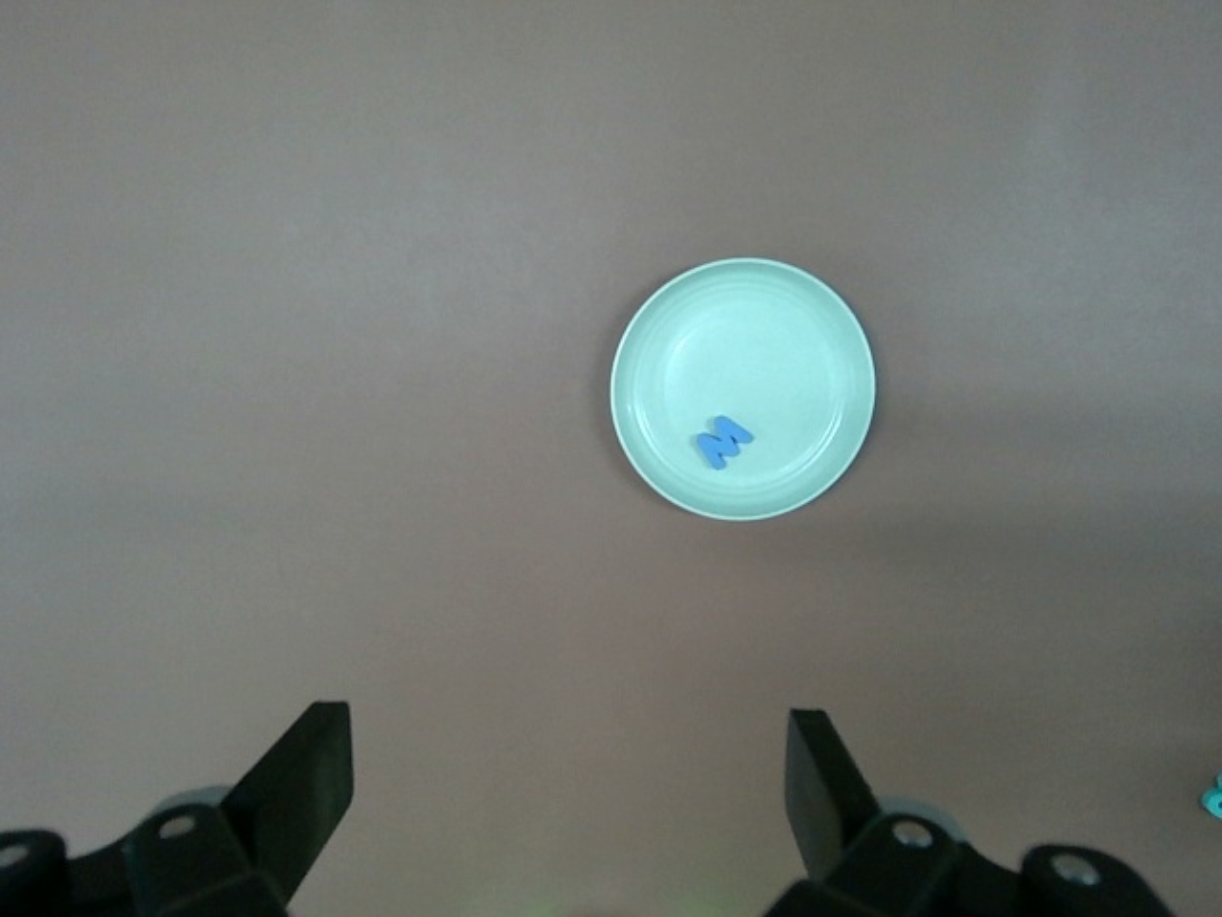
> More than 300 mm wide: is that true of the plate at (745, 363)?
no
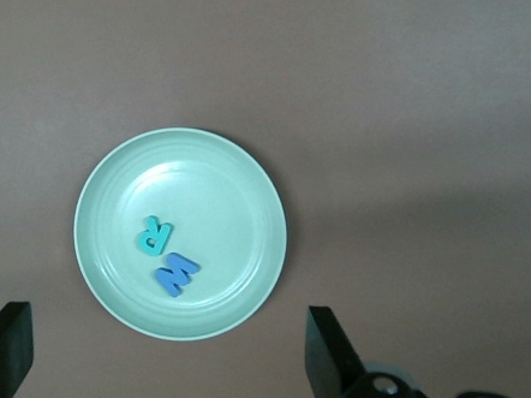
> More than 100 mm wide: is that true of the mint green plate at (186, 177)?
yes
